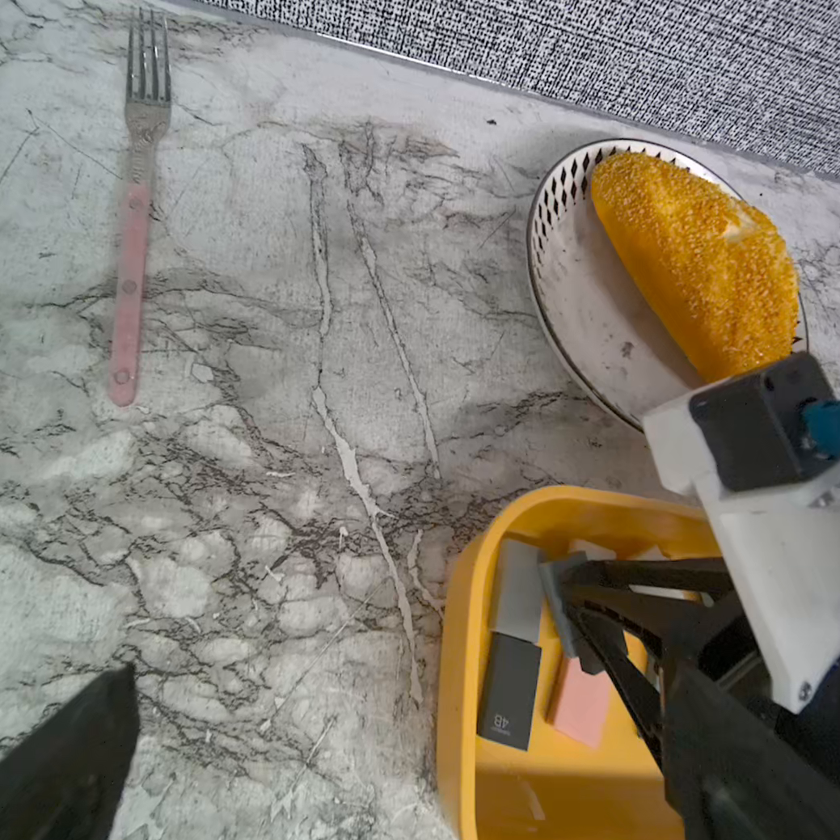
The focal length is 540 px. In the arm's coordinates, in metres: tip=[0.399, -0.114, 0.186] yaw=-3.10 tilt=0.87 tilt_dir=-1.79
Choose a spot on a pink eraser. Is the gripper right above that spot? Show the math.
Pink eraser: at (582, 704)
Going straight down, the gripper lands at: (284, 642)
Error right in the picture ≈ 0.145 m
Error up in the picture ≈ -0.028 m
Picture right, in the arm's axes = (cos(yaw), sin(yaw)) = (cos(-3.10), sin(-3.10)) = (-0.999, -0.042)
Picture up, in the arm's axes = (-sin(yaw), cos(yaw)) = (0.042, -0.999)
Move = error right · picture right + error up · picture up = 0.145 · (-0.999, -0.042) + (-0.028) · (0.042, -0.999) = (-0.146, 0.022) m
Target = tip + move = (0.399, -0.114) + (-0.146, 0.022) = (0.253, -0.092) m
Distance to move = √((-0.146)² + 0.022²) = 0.148 m
Lined up (within 0.02 m)? 0.148 ≥ 0.02, so no
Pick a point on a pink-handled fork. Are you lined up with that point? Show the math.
Pink-handled fork: at (134, 246)
Going straight down, the gripper lands at: (284, 642)
Error right in the picture ≈ -0.089 m
Error up in the picture ≈ 0.180 m
Picture right, in the arm's axes = (cos(yaw), sin(yaw)) = (cos(-3.10), sin(-3.10)) = (-0.999, -0.042)
Picture up, in the arm's axes = (-sin(yaw), cos(yaw)) = (0.042, -0.999)
Move = error right · picture right + error up · picture up = -0.089 · (-0.999, -0.042) + 0.180 · (0.042, -0.999) = (0.096, -0.176) m
Target = tip + move = (0.399, -0.114) + (0.096, -0.176) = (0.495, -0.290) m
Distance to move = √(0.096² + (-0.176)²) = 0.200 m
Lined up (within 0.02 m)? 0.200 ≥ 0.02, so no
